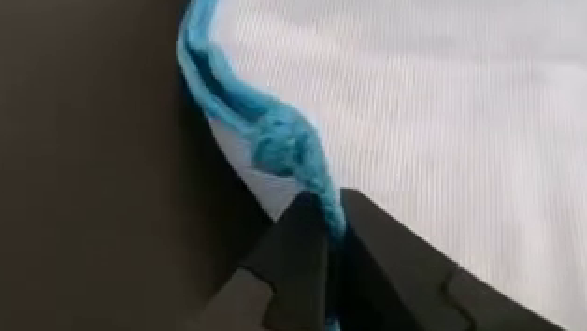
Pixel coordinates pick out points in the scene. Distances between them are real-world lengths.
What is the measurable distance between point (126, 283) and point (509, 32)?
141 mm

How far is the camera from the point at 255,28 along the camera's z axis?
0.180m

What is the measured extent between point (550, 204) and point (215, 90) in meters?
0.094

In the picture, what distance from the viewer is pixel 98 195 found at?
0.488 feet

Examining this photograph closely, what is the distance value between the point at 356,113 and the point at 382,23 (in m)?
0.038

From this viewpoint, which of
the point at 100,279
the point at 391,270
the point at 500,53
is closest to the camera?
the point at 391,270

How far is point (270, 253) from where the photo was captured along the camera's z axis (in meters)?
0.080

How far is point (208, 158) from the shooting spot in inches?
6.24

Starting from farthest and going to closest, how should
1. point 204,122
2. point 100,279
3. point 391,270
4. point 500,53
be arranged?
point 500,53 → point 204,122 → point 100,279 → point 391,270

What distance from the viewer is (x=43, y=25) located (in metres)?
0.173

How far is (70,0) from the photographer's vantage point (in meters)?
0.179

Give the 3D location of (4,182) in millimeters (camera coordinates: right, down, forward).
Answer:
(-71, 4, 147)

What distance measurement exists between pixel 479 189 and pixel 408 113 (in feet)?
0.094

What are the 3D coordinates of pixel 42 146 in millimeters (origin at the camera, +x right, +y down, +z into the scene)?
(-65, -5, 153)

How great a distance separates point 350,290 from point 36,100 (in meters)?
0.110

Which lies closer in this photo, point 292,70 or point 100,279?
point 100,279

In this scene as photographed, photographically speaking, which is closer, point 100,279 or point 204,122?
point 100,279

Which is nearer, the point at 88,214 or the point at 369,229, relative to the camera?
the point at 369,229

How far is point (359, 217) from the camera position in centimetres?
9.3

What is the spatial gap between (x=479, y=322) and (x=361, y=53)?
0.131 m

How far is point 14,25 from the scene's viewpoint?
0.562 feet

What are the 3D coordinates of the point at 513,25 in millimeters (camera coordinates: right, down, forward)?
(72, -46, 198)

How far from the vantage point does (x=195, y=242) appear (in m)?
0.146
